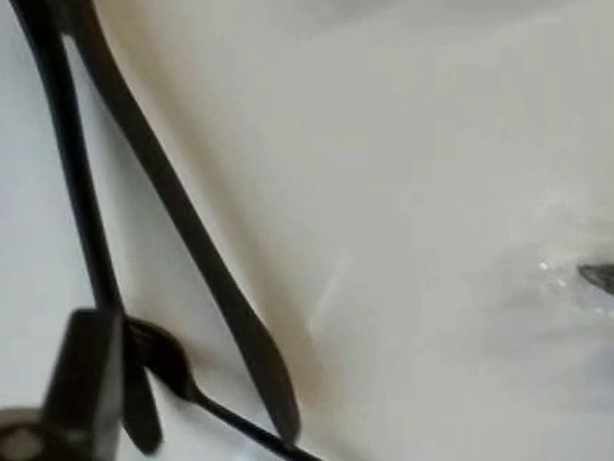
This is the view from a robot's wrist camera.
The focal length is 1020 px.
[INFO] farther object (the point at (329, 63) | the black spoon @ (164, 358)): black spoon @ (164, 358)
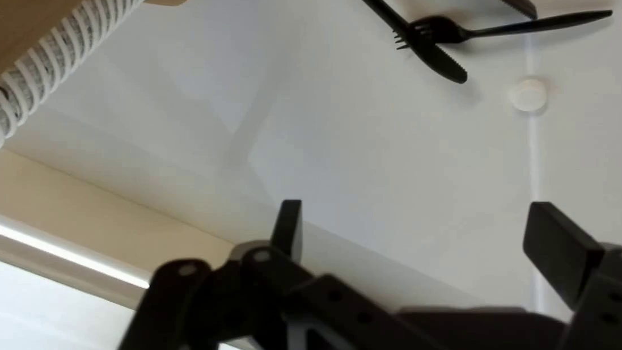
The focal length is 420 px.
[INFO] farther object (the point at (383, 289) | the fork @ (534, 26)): point at (383, 289)
